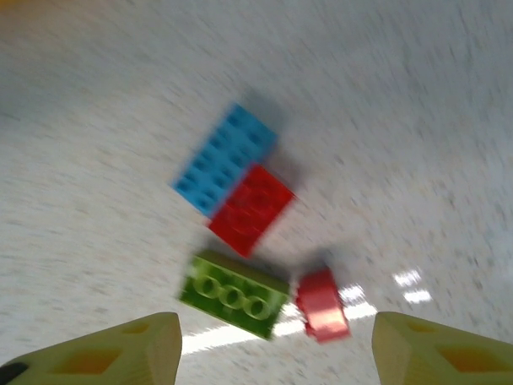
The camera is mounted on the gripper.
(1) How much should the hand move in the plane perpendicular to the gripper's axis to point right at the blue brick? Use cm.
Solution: Slide 1.9 cm left and 2.1 cm up.
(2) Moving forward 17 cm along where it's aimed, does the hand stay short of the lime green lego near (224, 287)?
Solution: no
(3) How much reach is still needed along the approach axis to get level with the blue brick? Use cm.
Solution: About 11.9 cm.
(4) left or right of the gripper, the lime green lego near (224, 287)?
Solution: Left, as far as I can tell.
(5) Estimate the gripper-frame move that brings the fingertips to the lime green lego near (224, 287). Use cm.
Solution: It's 3.1 cm left, 6.1 cm down and 9.0 cm forward.
